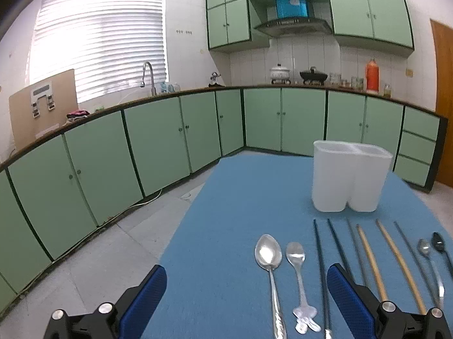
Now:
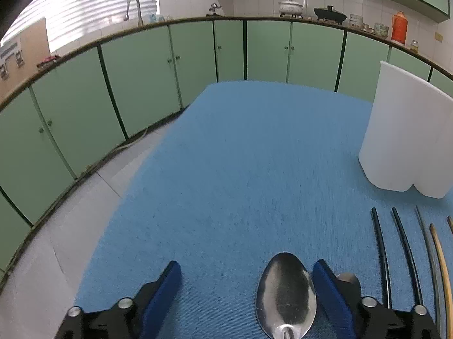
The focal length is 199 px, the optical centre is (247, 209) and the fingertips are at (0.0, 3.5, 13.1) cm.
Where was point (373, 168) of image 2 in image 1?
[318, 201]
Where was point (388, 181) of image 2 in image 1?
[327, 206]
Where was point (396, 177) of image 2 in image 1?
[331, 203]
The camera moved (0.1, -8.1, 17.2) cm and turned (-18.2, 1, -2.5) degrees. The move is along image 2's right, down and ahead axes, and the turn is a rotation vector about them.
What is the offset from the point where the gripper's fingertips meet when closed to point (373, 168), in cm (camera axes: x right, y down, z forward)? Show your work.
Same point in image 1: (318, 201)
Lens distortion: too large to triangulate
Estimated depth ≈ 17.0 cm
Right of the camera ≈ 12.9 cm
Down from the camera ≈ -4.2 cm
From the fingertips = (right, down, depth) - fingertips = (12.9, -4.2, 17.0) - (0.0, 3.5, 13.1) = (12.9, -7.7, 3.9) cm
Would the fingertips close on that exact spot? no
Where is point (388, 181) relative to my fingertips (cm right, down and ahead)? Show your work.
Same point in image 1: (327, 206)
Lens distortion: too large to triangulate
Estimated depth ≈ 16.5 cm
Right of the camera ≈ 14.5 cm
Down from the camera ≈ -2.8 cm
From the fingertips = (right, down, depth) - fingertips = (14.5, -2.8, 16.5) - (0.0, 3.5, 13.1) = (14.5, -6.3, 3.4) cm
Would the fingertips close on that exact spot? no
